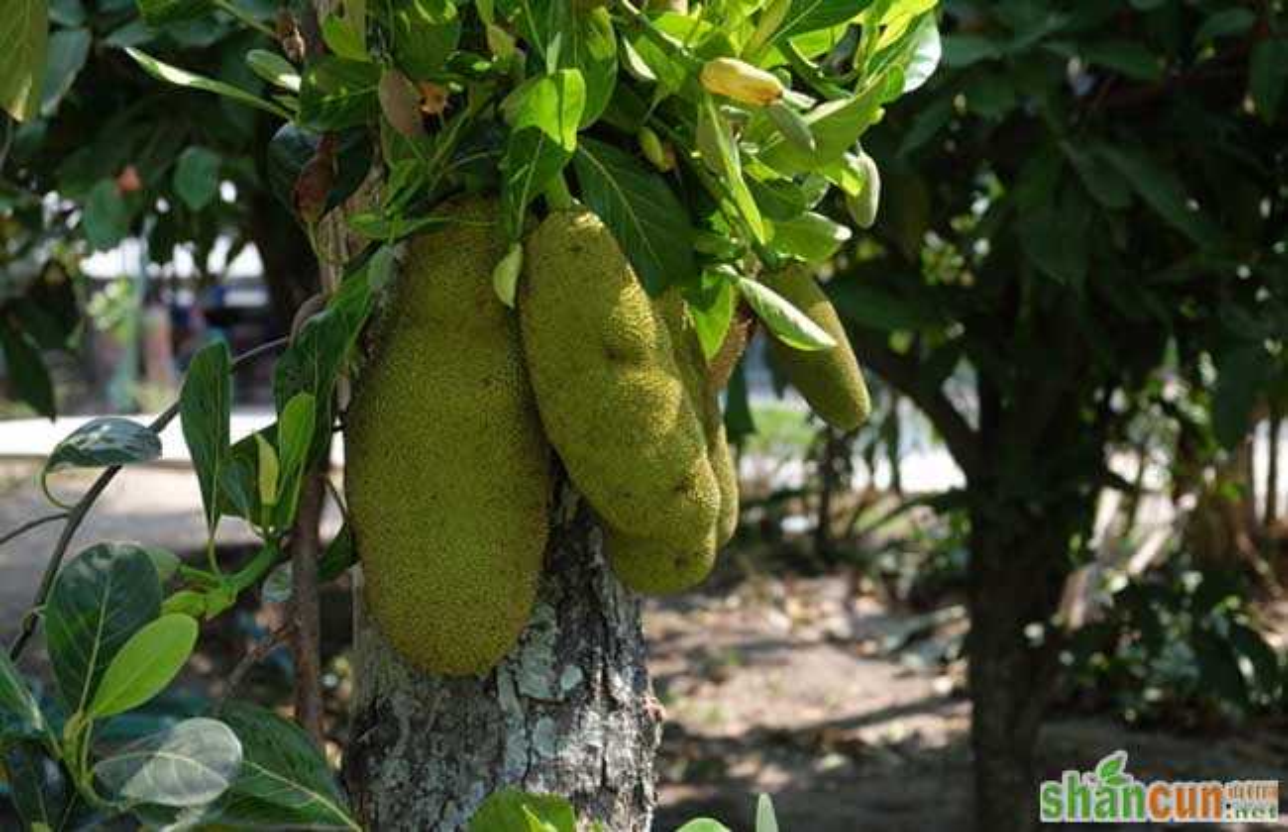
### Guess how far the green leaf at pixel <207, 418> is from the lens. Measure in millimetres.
Around 1847 millimetres.

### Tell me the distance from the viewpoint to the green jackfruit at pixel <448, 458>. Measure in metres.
The green jackfruit at pixel <448, 458> sits about 1.802 metres away.

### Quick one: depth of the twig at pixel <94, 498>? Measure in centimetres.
It's roughly 188.1 centimetres from the lens.

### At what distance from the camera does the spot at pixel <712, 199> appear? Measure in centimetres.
I'd estimate 190.9 centimetres.

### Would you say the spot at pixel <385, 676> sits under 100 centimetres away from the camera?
no

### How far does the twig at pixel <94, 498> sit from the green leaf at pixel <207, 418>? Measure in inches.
Straight line: 4.5 inches.

